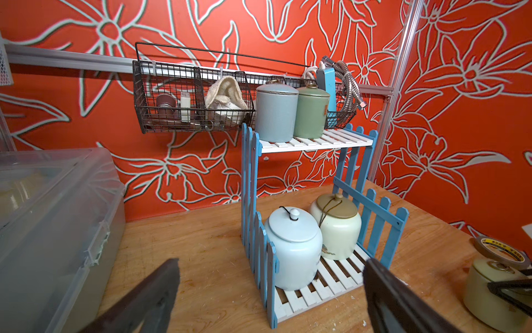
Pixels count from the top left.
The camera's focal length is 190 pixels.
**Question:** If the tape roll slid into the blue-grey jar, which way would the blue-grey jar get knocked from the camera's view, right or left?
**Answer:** Left.

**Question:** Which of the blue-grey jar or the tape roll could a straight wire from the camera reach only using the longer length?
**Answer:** The tape roll.

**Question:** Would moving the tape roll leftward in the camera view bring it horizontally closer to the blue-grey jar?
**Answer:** Yes.

